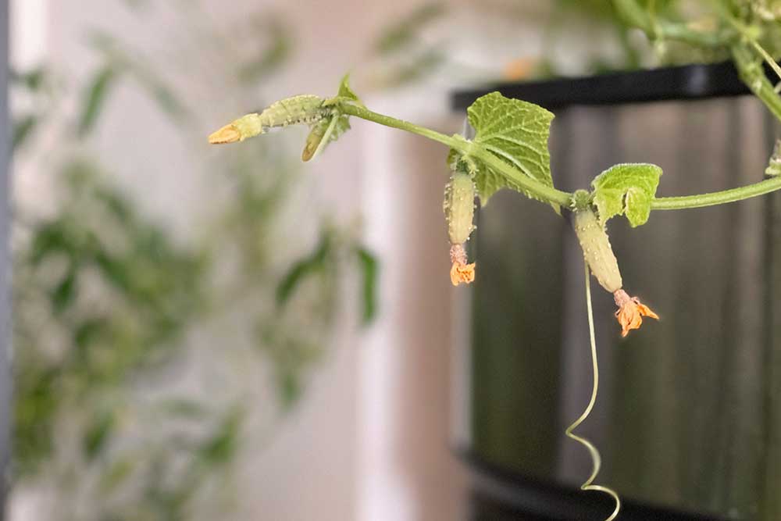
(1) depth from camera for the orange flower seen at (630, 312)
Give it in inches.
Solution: approximately 16 in
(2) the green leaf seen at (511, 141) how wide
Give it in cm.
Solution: approximately 3 cm
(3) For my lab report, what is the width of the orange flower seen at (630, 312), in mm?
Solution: approximately 14 mm
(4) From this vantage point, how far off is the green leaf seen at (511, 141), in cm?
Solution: approximately 43 cm
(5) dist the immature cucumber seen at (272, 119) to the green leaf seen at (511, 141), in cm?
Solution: approximately 9 cm
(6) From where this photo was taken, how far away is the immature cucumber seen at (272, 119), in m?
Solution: approximately 0.39 m
